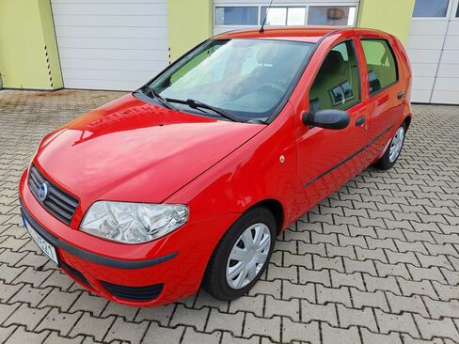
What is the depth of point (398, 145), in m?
3.31
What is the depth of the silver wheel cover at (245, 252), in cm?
173.2
